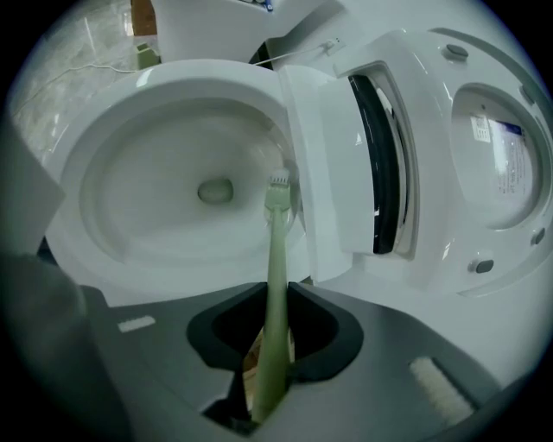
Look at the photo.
What's the depth to the point at (200, 185)?
roughly 31.3 cm
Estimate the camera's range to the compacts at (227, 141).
I don't see the compacts anywhere in the frame.
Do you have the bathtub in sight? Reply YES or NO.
NO
What distance is the toilet brush at (274, 251) from the camera at?
roughly 12.6 cm
